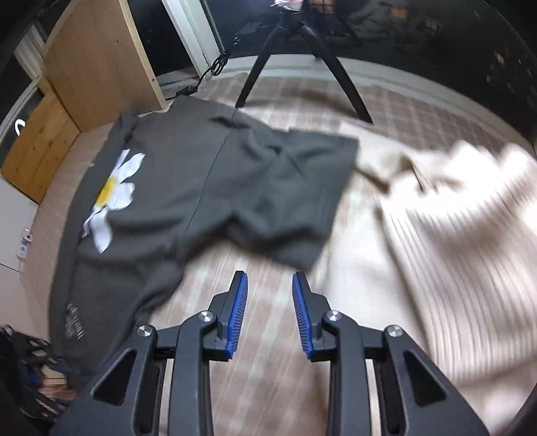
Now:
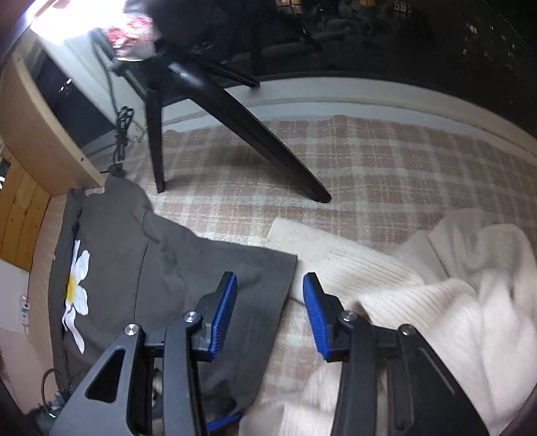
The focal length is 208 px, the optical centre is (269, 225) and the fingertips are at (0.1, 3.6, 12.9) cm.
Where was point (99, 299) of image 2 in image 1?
[151, 188]
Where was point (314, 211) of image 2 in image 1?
[363, 127]
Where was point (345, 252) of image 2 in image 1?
[388, 143]
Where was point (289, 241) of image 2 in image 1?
[351, 134]
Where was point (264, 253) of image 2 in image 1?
[338, 137]
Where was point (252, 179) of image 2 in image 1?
[320, 106]
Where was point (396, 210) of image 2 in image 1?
[413, 138]
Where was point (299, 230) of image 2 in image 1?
[357, 130]
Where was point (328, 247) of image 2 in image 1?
[377, 140]
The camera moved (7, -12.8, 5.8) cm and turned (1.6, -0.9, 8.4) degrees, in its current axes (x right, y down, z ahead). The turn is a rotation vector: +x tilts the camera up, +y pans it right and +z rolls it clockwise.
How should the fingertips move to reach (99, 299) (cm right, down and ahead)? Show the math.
Match in image 1: (151, 188)
Lens distortion: too large to triangulate
Depth by eye: about 19.6 cm
Right of the camera: about -22.7 cm
Down from the camera: about 10.0 cm
Offset = (right, down, depth) - fingertips = (-22.7, 10.0, 19.6) - (0.1, 3.6, 12.9) = (-22.8, 6.4, 6.7) cm
Between the fingers? no
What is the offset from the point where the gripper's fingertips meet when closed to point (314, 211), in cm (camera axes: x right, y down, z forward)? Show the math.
Match in image 1: (363, 127)
Lens distortion: too large to triangulate
Depth by eye: about 18.0 cm
Right of the camera = (x - centre x) * depth / focal length = (314 - 269) * 18.0 / 208 = 3.9 cm
Down from the camera = (y - centre y) * depth / focal length = (211 - 225) * 18.0 / 208 = -1.2 cm
Offset = (right, down, depth) - fingertips = (3.9, -1.2, 18.0) - (0.1, 3.6, 12.9) = (3.8, -4.8, 5.1) cm
Between the fingers? no
